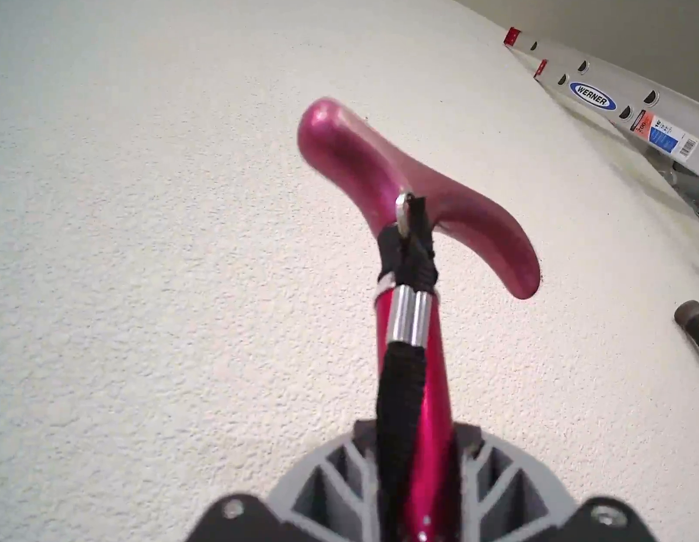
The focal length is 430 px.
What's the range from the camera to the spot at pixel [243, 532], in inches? About 2.8 in.
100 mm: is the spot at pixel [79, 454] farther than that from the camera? Yes.
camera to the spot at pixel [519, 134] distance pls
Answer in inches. About 30.5 in.
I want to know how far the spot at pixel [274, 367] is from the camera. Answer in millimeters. About 257 mm.
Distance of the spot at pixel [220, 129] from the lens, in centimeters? About 40.8 cm.
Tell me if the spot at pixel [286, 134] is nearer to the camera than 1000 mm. Yes.
